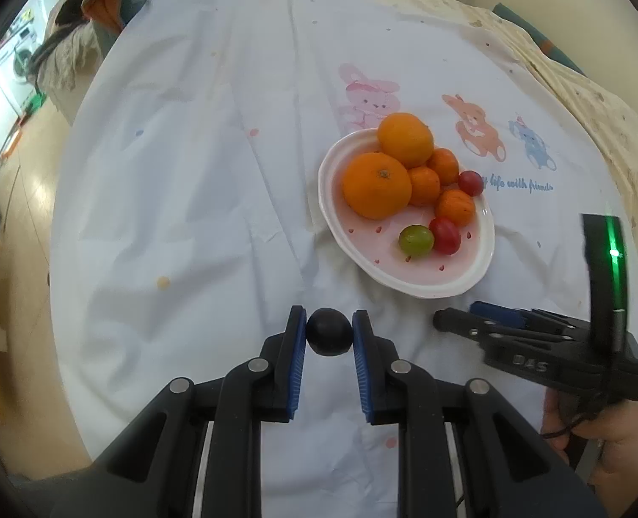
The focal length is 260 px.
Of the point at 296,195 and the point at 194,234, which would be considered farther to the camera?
the point at 296,195

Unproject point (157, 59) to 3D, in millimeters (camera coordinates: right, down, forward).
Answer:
(-211, -252, 211)

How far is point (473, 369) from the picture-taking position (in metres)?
0.20

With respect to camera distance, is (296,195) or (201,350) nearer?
(201,350)

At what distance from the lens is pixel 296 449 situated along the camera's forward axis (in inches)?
6.12

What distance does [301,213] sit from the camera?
22.3 cm

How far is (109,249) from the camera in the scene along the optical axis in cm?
16.5

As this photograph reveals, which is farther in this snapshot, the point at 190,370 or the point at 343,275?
the point at 343,275

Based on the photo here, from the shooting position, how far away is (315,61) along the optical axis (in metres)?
0.29

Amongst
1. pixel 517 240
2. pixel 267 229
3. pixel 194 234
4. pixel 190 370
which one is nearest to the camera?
pixel 190 370

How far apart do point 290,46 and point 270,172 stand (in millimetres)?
239

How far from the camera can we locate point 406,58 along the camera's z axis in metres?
0.34

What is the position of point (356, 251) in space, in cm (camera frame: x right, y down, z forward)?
(3.0, -0.6, 20.8)

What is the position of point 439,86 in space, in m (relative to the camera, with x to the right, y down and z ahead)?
(0.198, -0.286, 0.329)

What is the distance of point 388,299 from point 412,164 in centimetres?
13.4

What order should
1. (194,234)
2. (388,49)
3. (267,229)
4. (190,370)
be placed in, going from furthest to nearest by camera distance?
1. (388,49)
2. (267,229)
3. (194,234)
4. (190,370)

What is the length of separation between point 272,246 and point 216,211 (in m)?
0.06

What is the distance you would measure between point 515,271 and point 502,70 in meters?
0.62

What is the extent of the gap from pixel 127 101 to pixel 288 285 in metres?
0.29

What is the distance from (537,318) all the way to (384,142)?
0.22 metres

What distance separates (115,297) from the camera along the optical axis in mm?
156

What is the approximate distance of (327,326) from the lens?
0.364 feet

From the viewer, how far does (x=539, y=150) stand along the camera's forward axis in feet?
1.09
